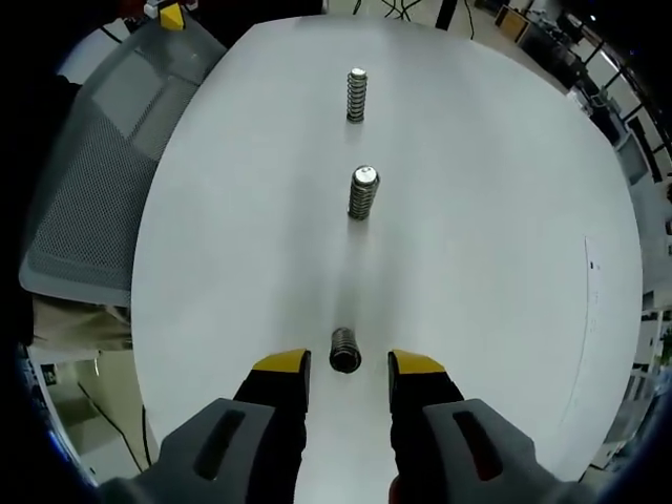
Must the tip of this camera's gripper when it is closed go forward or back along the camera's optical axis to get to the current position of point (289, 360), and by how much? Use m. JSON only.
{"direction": "back", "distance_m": 0.029}

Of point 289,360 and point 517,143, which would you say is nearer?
point 289,360

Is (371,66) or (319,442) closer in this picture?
(319,442)

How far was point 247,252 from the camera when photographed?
0.161 m

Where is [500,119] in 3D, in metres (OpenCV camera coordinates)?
(0.202, -0.179, 0.194)

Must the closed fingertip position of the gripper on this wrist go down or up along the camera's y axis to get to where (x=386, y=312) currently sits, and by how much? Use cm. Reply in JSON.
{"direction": "up", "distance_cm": 2.1}

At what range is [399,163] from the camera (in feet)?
0.576

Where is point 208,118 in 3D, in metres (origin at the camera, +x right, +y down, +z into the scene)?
(-0.159, -0.162, 0.186)

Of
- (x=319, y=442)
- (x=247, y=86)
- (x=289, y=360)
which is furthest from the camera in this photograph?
(x=247, y=86)

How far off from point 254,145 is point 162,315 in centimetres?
18.3

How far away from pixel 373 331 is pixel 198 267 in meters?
0.150

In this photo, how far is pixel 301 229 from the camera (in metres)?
0.165

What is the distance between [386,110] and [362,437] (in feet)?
0.985

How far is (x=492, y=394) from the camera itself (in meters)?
0.143

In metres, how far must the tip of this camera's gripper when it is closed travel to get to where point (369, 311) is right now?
0.040

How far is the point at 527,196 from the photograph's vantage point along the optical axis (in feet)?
0.576

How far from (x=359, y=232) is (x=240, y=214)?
0.319ft

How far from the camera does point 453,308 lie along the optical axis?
15.7cm

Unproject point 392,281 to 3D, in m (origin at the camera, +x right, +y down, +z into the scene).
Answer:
(0.035, 0.019, 0.159)

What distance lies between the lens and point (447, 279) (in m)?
0.160

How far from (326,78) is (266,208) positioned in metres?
0.174

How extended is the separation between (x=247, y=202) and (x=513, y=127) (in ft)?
1.091

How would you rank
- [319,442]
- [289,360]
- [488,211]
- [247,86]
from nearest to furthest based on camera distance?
[289,360] → [319,442] → [488,211] → [247,86]

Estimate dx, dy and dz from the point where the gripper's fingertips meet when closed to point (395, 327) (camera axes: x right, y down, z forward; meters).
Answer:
(0.033, -0.010, 0.029)

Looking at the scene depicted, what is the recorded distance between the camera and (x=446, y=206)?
0.170 metres

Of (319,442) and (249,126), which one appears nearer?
(319,442)

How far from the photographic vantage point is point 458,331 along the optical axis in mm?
154
